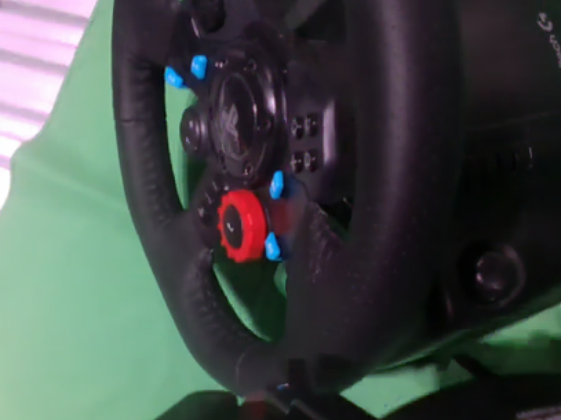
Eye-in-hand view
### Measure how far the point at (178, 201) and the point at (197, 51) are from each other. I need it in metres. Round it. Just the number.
0.10

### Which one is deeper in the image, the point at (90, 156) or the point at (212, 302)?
point at (90, 156)

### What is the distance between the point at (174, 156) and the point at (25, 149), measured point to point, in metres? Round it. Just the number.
0.18

